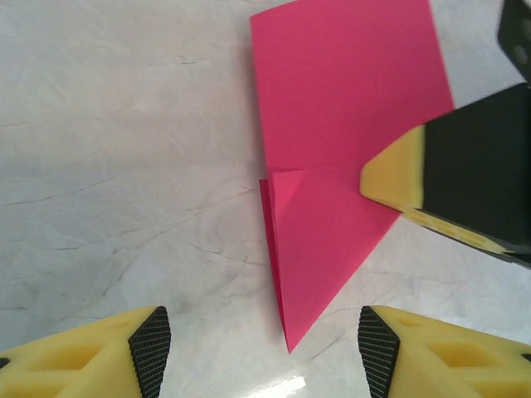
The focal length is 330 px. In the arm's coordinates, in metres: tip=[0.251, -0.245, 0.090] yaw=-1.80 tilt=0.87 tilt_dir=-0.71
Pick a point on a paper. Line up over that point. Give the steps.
Paper: pixel (351, 75)
Where the gripper would land: (187, 313)
Offset right in the picture ~ 0.065 m
Offset up in the picture ~ 0.121 m
Picture right, in the arm's axes = (cos(yaw), sin(yaw)) = (cos(-1.80), sin(-1.80)) = (-0.227, -0.974)
Picture up, in the arm's axes = (-sin(yaw), cos(yaw)) = (0.974, -0.227)
Move = offset right * picture right + offset up * picture up = 0.065 * (-0.227, -0.974) + 0.121 * (0.974, -0.227) = (0.103, -0.091) m
New position = tip + move = (0.251, -0.245) + (0.103, -0.091) = (0.354, -0.336) m
Distance to move = sqrt(0.103**2 + (-0.091)**2) = 0.137 m
Lined up before moving (within 0.02 m)? 0.137 >= 0.02, so no
